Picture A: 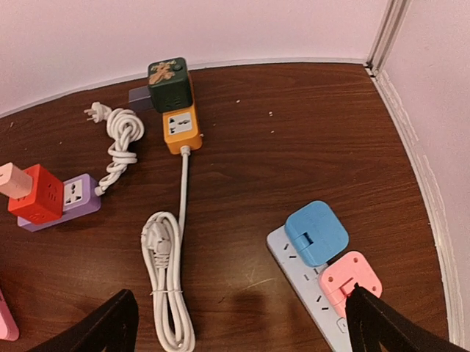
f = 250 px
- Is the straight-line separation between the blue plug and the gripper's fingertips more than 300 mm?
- no
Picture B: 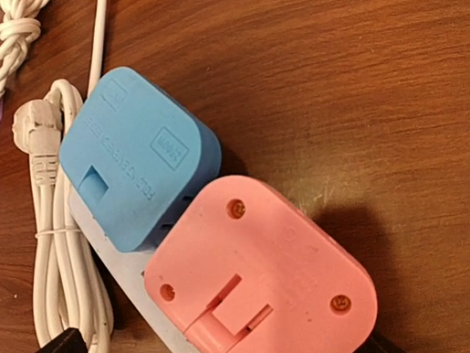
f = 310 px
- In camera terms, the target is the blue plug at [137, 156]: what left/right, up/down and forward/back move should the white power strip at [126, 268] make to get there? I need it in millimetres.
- 11 mm right, 46 mm up, 19 mm back
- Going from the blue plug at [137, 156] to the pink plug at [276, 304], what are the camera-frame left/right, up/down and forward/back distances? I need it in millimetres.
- 44 mm right, 43 mm down, 31 mm back
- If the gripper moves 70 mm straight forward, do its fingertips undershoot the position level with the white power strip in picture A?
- yes
